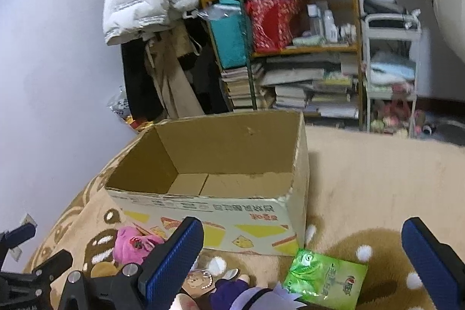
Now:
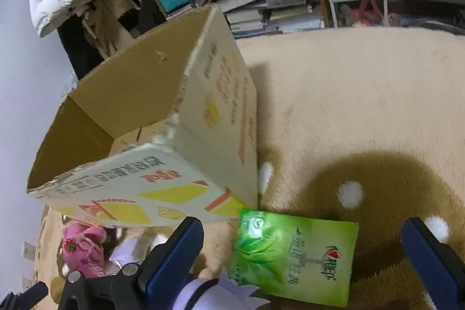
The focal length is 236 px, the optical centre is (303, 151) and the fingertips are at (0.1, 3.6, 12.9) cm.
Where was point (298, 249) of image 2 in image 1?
[331, 275]
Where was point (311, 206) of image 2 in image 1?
[338, 255]
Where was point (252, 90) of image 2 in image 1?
[308, 173]
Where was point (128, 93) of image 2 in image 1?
[210, 147]
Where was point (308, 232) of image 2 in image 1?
[338, 266]
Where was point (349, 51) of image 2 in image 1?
[378, 155]
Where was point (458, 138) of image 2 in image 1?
[441, 227]
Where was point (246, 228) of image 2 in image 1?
[300, 259]
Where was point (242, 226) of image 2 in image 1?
[298, 258]
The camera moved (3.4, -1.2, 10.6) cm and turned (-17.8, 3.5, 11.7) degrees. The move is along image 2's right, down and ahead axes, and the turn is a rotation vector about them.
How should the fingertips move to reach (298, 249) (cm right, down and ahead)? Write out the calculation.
Match in image 1: (331, 275)
Lens distortion: too large to triangulate
Depth ≈ 13.1 cm
Right of the camera ≈ -0.3 cm
Down from the camera ≈ 5.8 cm
Offset = (right, down, depth) − fingertips = (-0.3, 5.8, 13.1) − (0.1, 3.6, 12.9) = (-0.4, 2.2, 0.2) cm
If I closed now, would that point be between the fingertips? no
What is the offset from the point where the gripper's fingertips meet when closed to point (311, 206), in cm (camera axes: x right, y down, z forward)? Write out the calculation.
Match in image 1: (338, 255)
Lens distortion: too large to triangulate
Depth ≈ 17.3 cm
Right of the camera = (x − centre x) × depth / focal length = (311 − 303) × 17.3 / 236 = 0.6 cm
Down from the camera = (y − centre y) × depth / focal length = (206 − 151) × 17.3 / 236 = 4.0 cm
Offset = (right, down, depth) − fingertips = (0.6, 4.0, 17.3) − (0.1, 3.6, 12.9) = (0.5, 0.4, 4.4) cm
If I closed now, would that point be between the fingertips? no
